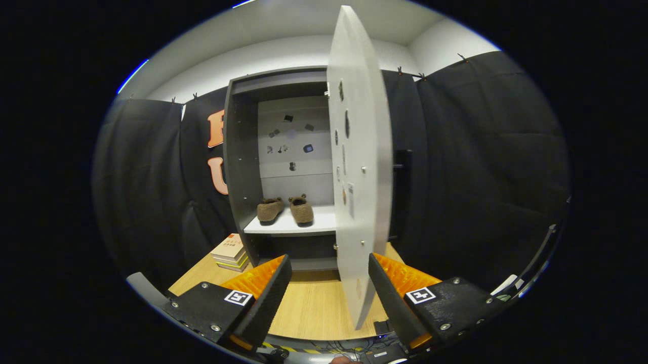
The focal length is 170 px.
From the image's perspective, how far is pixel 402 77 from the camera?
79.1 cm

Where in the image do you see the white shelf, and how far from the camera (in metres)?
[324,222], 0.566 metres

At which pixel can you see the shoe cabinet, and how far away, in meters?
[241, 167], 0.535 meters

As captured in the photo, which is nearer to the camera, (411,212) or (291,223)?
(291,223)

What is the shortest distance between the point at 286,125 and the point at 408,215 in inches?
36.64

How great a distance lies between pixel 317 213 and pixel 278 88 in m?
0.566

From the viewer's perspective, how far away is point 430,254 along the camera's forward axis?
910mm

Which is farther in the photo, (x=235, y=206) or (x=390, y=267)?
(x=235, y=206)

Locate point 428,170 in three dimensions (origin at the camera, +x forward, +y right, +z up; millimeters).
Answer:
(917, 635, 136)

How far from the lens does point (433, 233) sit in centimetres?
89.9

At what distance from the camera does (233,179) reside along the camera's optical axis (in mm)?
478

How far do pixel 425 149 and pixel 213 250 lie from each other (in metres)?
1.359

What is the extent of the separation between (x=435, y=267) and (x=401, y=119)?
45.40 inches

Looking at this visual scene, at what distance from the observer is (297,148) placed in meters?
0.729

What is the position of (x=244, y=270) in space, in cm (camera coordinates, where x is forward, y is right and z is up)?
(64.0, -41.3, -45.7)

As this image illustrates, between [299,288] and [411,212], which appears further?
[411,212]

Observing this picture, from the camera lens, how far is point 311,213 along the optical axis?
0.537 meters

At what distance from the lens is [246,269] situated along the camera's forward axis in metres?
0.648

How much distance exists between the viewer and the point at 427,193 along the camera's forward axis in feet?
3.093

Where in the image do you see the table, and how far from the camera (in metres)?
(309, 308), 0.436 metres
